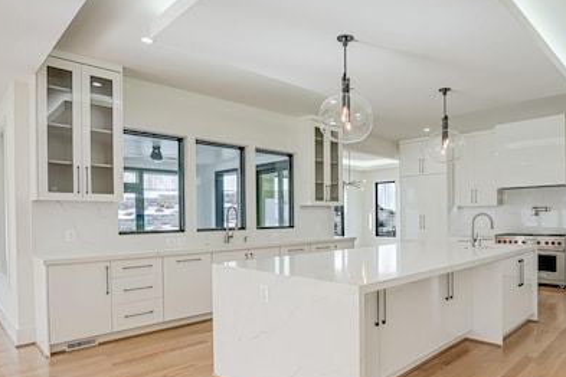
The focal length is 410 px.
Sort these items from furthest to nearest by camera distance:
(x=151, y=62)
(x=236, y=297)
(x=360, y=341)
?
(x=151, y=62), (x=236, y=297), (x=360, y=341)

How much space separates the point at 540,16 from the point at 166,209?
414 cm

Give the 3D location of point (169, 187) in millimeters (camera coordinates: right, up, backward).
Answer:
(-1265, -13, -5047)

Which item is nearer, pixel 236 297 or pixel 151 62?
pixel 236 297

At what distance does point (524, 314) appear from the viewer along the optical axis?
366 cm

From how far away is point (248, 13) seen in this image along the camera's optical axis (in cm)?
291

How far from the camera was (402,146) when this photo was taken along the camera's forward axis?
776 centimetres

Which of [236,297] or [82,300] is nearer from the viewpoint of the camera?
[236,297]

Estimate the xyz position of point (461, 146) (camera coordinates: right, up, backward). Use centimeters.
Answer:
(171, 40, -375)

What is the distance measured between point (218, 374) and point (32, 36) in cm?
272

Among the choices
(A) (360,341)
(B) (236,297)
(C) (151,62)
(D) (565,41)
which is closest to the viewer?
(A) (360,341)

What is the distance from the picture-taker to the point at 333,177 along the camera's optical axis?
6.31 meters

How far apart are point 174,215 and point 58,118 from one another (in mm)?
1483

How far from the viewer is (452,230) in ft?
23.9

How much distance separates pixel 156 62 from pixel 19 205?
1.79 metres

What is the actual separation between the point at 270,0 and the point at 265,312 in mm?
1926

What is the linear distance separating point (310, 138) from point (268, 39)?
9.16ft

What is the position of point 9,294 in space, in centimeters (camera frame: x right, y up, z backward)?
(-275, -111, -466)

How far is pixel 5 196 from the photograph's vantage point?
496cm

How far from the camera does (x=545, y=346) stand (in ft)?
10.1

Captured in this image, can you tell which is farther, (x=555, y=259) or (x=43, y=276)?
(x=555, y=259)

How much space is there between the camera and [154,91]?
16.2ft

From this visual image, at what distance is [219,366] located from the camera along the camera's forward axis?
9.57ft
